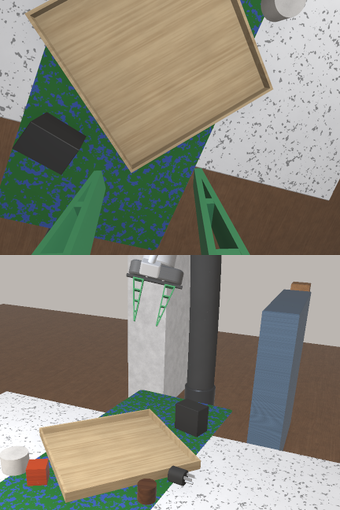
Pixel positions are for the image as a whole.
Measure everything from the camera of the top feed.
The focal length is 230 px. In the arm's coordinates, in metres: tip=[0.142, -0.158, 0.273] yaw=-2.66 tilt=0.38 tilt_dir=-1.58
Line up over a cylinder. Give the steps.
Cylinder: pixel (281, 9)
Spot straight below the gripper: (130, 103)
Gap right in the image ≈ 0.226 m
Gap up in the image ≈ 0.131 m
Image right, in the arm's axes = (cos(yaw), sin(yaw)) = (cos(-2.66), sin(-2.66)) = (-0.886, -0.463)
Image up, in the arm's axes = (-sin(yaw), cos(yaw)) = (0.463, -0.886)
Move = gap right × image right + gap up × image up = 0.226 × (-0.886, -0.463) + 0.131 × (0.463, -0.886) = (-0.140, -0.221) m
Target = tip + move = (0.142, -0.158) + (-0.140, -0.221) = (0.002, -0.379) m
Distance to move = √((-0.140)² + (-0.221)²) = 0.262 m
Lined up to begin with (within 0.02 m)? 0.262 ≥ 0.02, so no
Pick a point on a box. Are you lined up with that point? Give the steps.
Box: pixel (50, 142)
Spot straight below the gripper: (130, 103)
Gap right in the image ≈ -0.103 m
Gap up in the image ≈ -0.035 m
Image right, in the arm's axes = (cos(yaw), sin(yaw)) = (cos(-2.66), sin(-2.66)) = (-0.886, -0.463)
Image up, in the arm's axes = (-sin(yaw), cos(yaw)) = (0.463, -0.886)
Move = gap right × image right + gap up × image up = -0.103 × (-0.886, -0.463) + (-0.035) × (0.463, -0.886) = (0.075, 0.079) m
Target = tip + move = (0.142, -0.158) + (0.075, 0.079) = (0.217, -0.079) m
Distance to move = √(0.075² + 0.079²) = 0.109 m
Lined up (within 0.02 m)? 0.109 ≥ 0.02, so no
